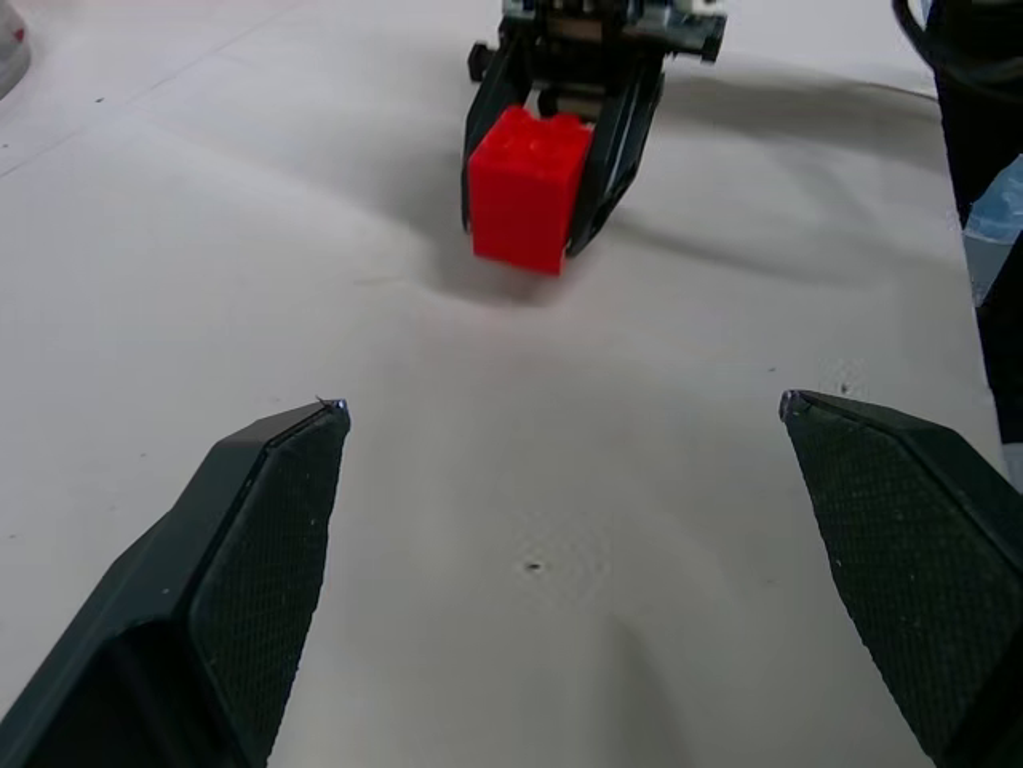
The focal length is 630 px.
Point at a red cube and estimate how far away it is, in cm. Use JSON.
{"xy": [523, 188], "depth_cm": 18.3}
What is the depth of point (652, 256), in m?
0.24
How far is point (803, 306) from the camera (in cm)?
22.3
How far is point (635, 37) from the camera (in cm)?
20.1
